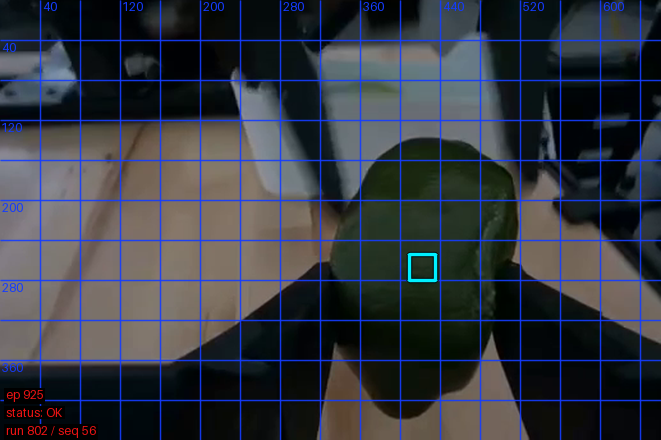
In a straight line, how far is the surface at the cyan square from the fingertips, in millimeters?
Distance is 17 mm.
